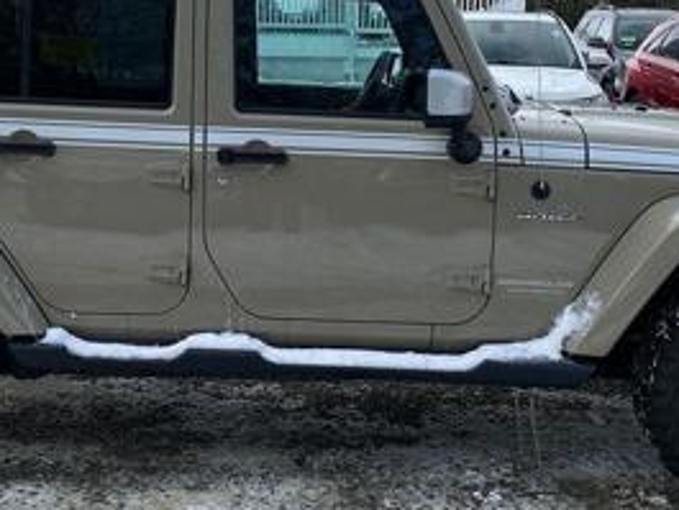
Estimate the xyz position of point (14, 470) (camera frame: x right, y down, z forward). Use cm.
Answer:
(-120, 79, 436)

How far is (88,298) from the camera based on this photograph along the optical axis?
13.3 feet

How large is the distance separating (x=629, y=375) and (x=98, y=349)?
1895mm

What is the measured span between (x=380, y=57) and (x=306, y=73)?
26 centimetres

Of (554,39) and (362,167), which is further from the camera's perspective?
(554,39)

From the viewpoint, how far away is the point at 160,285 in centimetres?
404

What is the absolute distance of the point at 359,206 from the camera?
3980mm

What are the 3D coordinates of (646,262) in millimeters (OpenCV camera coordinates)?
(1010, 21, 3951)

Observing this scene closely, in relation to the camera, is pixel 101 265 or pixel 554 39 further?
pixel 554 39

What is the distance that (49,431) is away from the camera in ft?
15.6

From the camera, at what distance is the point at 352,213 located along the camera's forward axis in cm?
398

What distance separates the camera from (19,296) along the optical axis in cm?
398

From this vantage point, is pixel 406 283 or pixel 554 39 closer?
pixel 406 283

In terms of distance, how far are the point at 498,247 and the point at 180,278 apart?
1.09 metres

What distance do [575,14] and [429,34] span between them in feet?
161

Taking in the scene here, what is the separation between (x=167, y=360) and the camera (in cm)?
403

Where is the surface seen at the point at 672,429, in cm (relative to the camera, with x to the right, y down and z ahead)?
(111, 58, 406)

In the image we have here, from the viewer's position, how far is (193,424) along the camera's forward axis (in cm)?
487

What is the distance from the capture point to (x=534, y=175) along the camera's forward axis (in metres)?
3.99

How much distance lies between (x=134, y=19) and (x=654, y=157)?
1827 mm

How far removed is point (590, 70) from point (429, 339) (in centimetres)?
921
